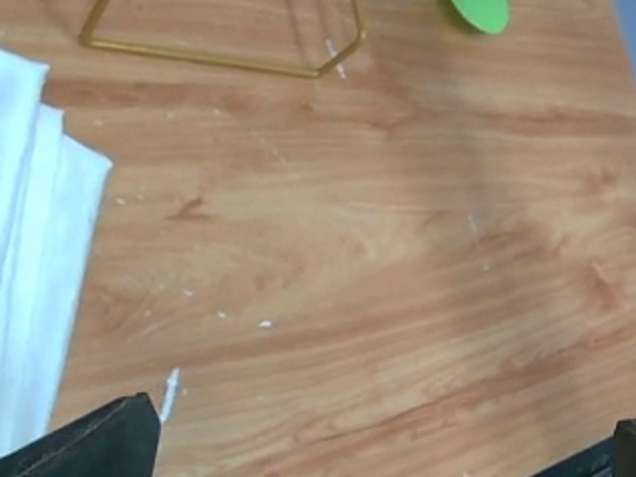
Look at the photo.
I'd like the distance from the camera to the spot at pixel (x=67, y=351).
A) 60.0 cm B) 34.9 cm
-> B)
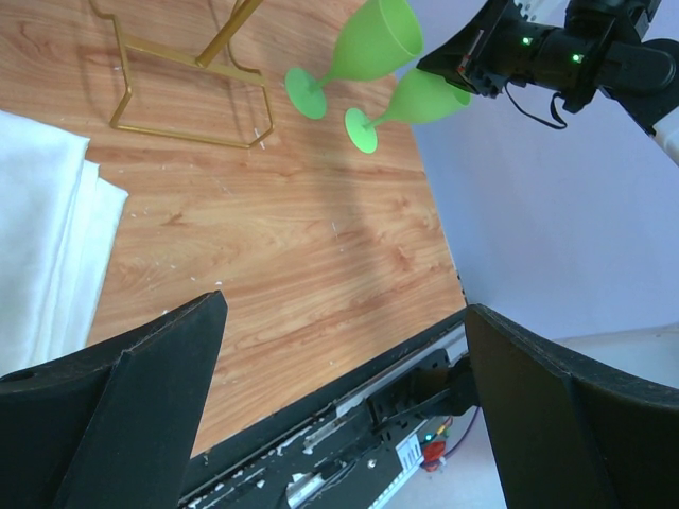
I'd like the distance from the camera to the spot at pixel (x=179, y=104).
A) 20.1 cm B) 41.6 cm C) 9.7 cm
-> B)
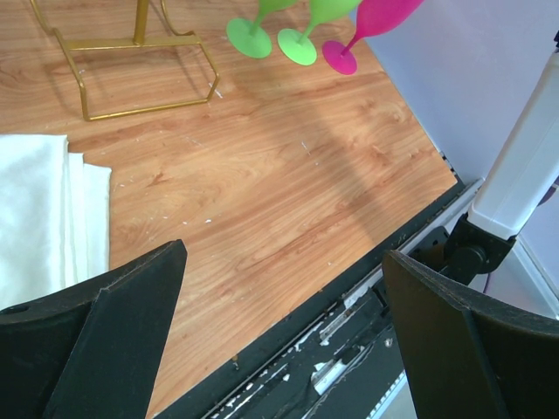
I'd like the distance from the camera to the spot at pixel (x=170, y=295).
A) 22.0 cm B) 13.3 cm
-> B)
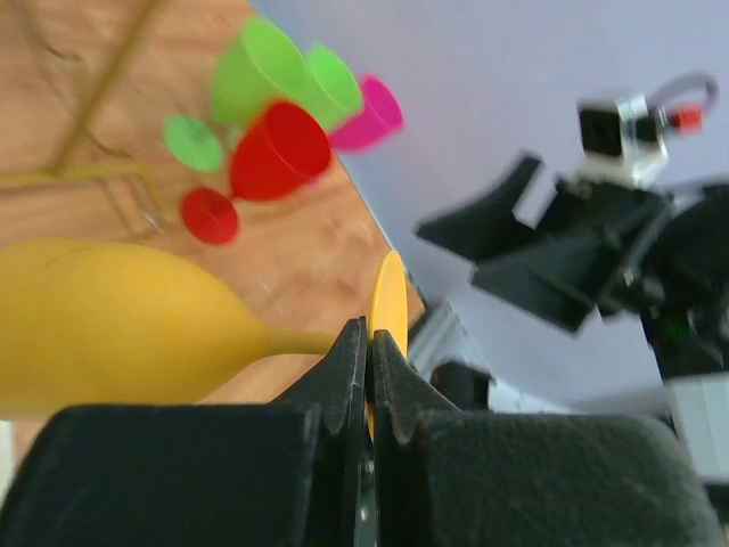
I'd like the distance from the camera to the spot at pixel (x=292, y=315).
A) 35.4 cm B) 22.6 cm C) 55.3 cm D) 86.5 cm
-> C)
